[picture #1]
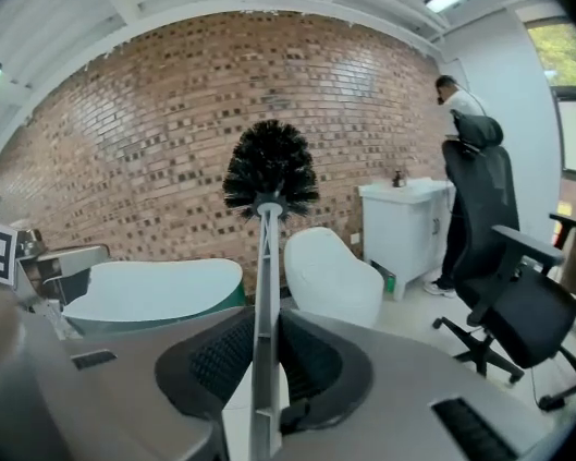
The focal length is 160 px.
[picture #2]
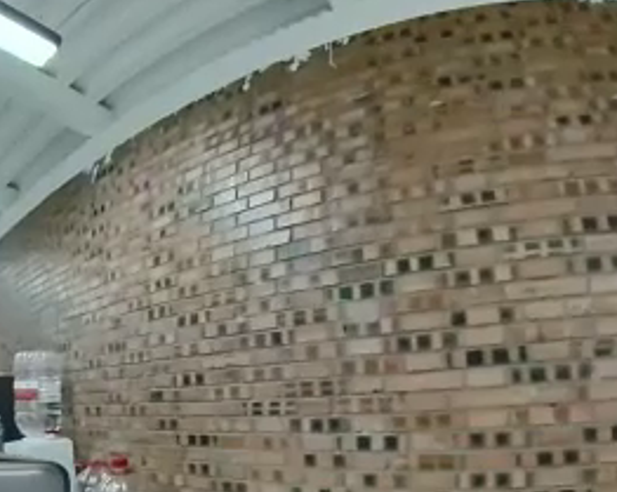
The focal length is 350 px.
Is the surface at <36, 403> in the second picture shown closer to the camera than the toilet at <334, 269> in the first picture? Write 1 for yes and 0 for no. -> 0
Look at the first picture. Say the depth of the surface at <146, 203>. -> about 37.7 in
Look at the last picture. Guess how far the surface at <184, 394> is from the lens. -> about 55.7 in
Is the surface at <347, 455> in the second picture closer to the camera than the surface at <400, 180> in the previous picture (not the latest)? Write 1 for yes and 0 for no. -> 1
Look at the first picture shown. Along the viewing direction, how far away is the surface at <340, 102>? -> about 44.3 in
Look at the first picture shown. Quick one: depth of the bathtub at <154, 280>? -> about 38.3 in
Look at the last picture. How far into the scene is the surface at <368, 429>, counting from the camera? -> about 40.2 in
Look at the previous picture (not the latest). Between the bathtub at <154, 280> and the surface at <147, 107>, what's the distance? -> about 51.3 in
